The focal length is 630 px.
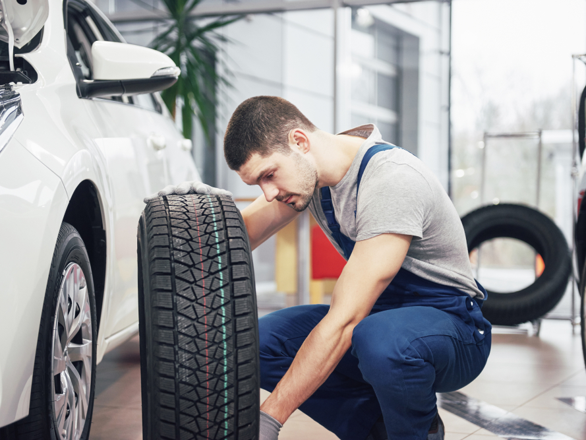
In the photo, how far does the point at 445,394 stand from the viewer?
94.4 inches

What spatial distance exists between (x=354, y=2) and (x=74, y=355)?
433cm

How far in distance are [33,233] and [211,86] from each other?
4.20 metres

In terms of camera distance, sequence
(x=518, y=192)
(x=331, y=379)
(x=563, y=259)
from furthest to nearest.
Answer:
(x=518, y=192), (x=563, y=259), (x=331, y=379)

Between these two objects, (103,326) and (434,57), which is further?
(434,57)

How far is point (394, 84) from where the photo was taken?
17.0 ft

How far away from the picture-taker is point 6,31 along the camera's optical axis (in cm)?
160

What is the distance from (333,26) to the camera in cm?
513

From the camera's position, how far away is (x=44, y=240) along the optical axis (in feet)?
3.90

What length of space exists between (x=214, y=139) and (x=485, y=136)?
7.39 ft

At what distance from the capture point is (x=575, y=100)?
13.9 ft

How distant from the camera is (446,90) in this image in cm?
498

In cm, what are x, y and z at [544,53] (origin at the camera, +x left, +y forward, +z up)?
(-189, 468, 125)

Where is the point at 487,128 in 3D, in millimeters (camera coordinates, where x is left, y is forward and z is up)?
(-1519, 4879, 711)

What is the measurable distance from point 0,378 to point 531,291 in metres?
3.09

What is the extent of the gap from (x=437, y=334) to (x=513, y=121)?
3.79 meters

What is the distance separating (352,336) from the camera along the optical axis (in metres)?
1.47

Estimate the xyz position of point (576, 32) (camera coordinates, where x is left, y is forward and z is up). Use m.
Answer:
(-2.13, 4.69, 1.41)

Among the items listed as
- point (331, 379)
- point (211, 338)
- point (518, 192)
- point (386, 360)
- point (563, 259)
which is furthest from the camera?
point (518, 192)

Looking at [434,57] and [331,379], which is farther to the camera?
[434,57]

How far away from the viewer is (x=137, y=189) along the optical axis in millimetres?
1942

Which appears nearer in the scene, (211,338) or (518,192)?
(211,338)

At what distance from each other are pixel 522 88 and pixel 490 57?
34cm
